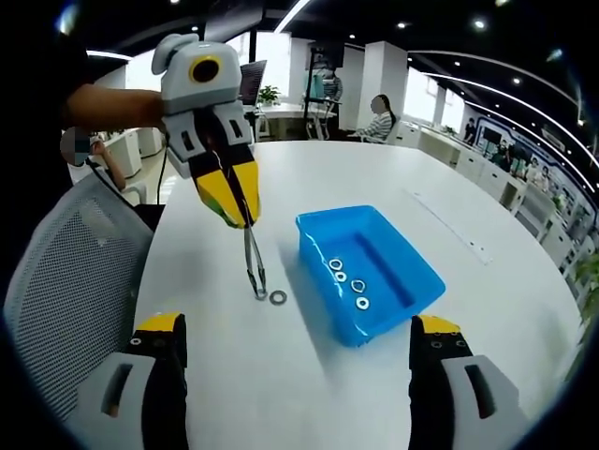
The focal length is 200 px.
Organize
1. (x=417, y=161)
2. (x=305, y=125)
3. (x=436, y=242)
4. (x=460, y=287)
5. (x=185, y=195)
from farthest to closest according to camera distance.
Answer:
(x=305, y=125), (x=417, y=161), (x=185, y=195), (x=436, y=242), (x=460, y=287)

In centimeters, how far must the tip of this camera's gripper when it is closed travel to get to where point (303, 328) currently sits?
7.3

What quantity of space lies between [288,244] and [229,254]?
85 mm

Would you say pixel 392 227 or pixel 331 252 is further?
pixel 331 252

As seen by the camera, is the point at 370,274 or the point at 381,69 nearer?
the point at 370,274

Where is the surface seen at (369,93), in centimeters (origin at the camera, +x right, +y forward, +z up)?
(142.5, 324.0, 282.9)

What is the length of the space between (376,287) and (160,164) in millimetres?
3497

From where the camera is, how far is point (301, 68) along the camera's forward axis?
3108 millimetres

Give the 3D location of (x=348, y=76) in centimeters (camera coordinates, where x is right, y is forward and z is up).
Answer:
(105.8, 333.1, 337.8)

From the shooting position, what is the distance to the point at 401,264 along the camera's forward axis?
228 millimetres

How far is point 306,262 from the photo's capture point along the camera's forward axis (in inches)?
9.86

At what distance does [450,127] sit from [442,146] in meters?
2.506

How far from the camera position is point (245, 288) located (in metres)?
0.220

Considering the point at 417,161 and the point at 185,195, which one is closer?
the point at 185,195

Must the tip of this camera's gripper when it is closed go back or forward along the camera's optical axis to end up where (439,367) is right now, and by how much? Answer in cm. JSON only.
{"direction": "back", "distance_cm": 7.6}

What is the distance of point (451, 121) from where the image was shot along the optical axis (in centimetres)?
379.3

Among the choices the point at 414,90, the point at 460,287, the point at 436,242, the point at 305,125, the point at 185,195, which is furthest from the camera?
the point at 414,90

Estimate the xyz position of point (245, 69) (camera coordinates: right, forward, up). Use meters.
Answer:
(-0.256, 0.671, 0.738)

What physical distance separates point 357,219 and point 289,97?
13.873ft

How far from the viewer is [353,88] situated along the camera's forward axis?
3.514m

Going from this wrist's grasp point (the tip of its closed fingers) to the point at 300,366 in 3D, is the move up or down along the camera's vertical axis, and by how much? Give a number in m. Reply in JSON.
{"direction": "down", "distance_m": 0.067}

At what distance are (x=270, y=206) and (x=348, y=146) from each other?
563 mm

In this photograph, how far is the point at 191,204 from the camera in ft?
1.150

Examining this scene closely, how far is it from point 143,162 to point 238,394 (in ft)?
13.408

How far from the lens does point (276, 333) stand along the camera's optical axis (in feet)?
0.590

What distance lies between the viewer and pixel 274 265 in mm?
251

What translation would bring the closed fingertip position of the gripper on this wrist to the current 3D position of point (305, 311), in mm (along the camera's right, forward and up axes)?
(1, 76, -28)
